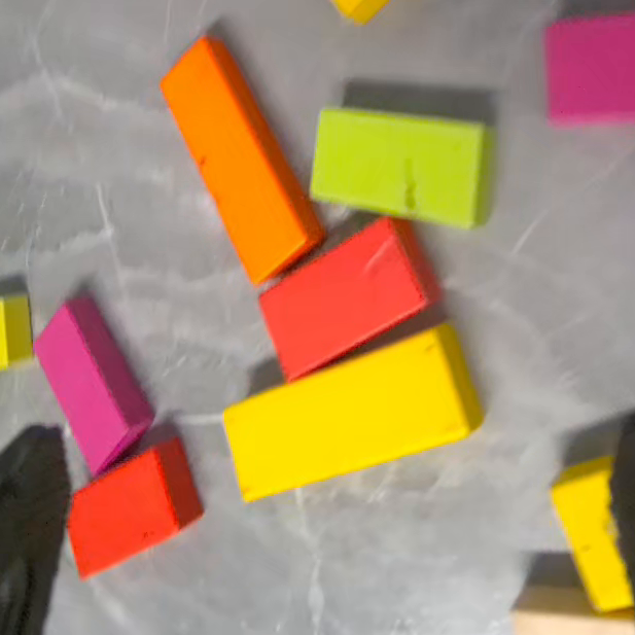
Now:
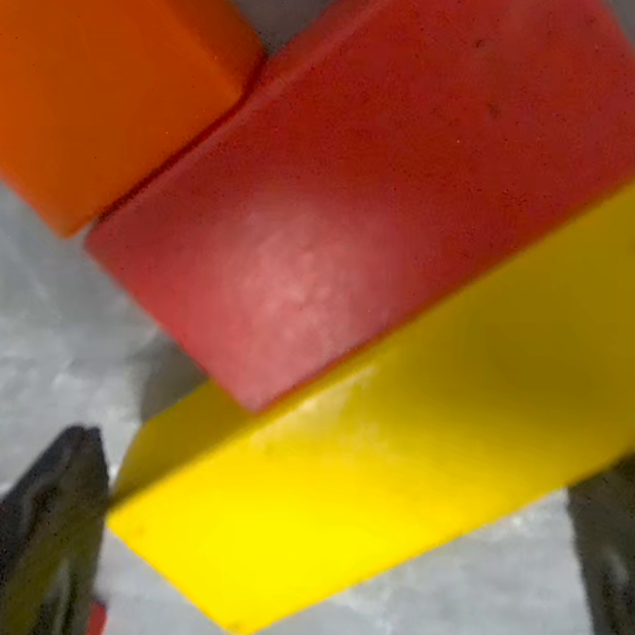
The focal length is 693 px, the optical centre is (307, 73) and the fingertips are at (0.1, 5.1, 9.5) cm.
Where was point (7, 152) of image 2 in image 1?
[244, 250]
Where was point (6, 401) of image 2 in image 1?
[201, 371]
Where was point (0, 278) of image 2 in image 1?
[216, 310]
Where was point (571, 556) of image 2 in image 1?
[399, 523]
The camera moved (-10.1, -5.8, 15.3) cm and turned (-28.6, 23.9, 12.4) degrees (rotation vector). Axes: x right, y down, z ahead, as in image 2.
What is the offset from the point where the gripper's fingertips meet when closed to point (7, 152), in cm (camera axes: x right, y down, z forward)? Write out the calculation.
In image 1: (244, 250)
Lens distortion: small, but non-square pixels can throw off triangulation
Depth ≈ 7.6 cm
Right of the camera = (x - centre x) × depth / focal length = (7 - 307) × 7.6 / 693 = -3.3 cm
Down from the camera = (y - centre y) × depth / focal length = (152 - 73) × 7.6 / 693 = 0.9 cm
From the fingertips = (right, down, depth) - fingertips = (-3.3, 0.9, 7.6) - (0.1, 5.1, 9.5) = (-3.4, -4.2, -1.9) cm
Would closing now pinch that exact spot? no
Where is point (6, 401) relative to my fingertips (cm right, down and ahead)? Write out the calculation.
In image 1: (201, 371)
Lens distortion: small
Without the rotation = (201, 371) rotated by (28.6, -23.9, -12.4) degrees = (-75, 71)
Shift in y = 71 - 401 = -330 px
Pixels from centre = 71 - 73 = -2 px
Depth = (focal length × move down - pixels from centre × move ahead) / shift = (693 × (-5.8) - (-2) × 15.3) / (-330) = (-4019.4 - (-30.6)) / (-330) = -3988.8 / (-330) = 12.1 cm
Right of the camera ≈ -5.3 cm
Down from the camera ≈ 5.4 cm
From the fingertips = (right, down, depth) - fingertips = (-5.3, 5.4, 12.1) - (0.1, 5.1, 9.5) = (-5.4, 0.3, 2.6) cm
Would closing now pinch that exact spot? no
